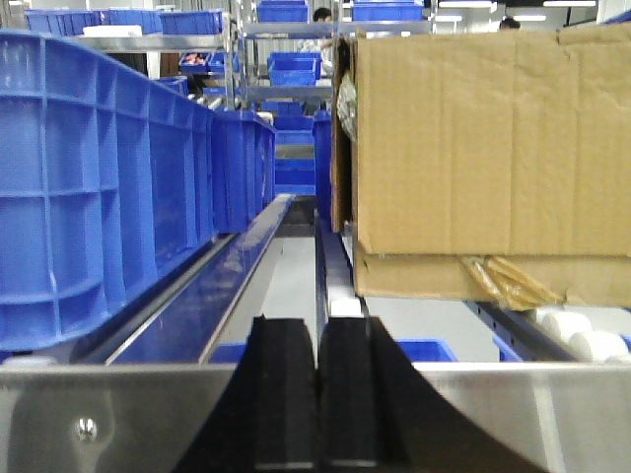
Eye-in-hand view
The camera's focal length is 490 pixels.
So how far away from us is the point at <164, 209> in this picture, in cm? 42.2 centimeters
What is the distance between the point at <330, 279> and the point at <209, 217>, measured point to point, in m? 0.227 meters
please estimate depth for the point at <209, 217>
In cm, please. 58.9 centimeters
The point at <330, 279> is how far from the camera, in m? 0.420 meters
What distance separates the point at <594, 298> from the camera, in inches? 13.4 inches
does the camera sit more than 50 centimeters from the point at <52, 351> no
